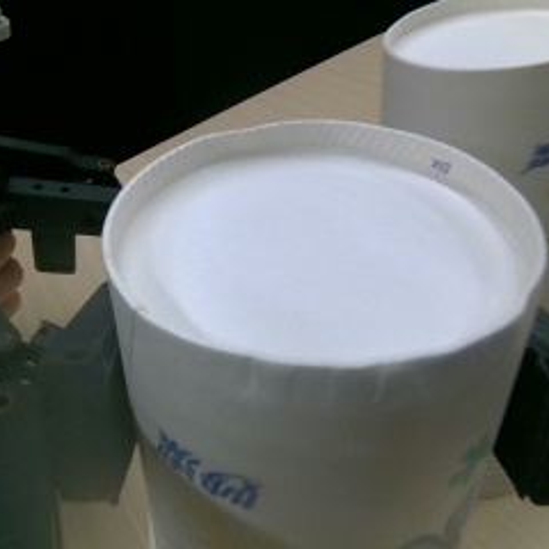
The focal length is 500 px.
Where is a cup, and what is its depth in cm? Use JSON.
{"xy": [325, 250], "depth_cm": 7.3}
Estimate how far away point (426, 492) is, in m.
0.065
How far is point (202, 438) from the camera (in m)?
0.061
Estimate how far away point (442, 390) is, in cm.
5.5
